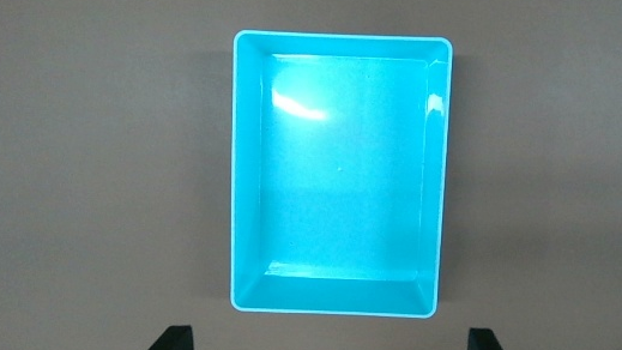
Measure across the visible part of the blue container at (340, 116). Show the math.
Actual size: about 32.4 cm
Edges: (333, 312), (343, 35)
Size in pixels = sqrt((343 - 333)^2 + (312 - 35)^2) = 277 px
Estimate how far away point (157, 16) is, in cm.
60.1
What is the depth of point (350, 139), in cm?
62.0
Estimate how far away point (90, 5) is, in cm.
60.0
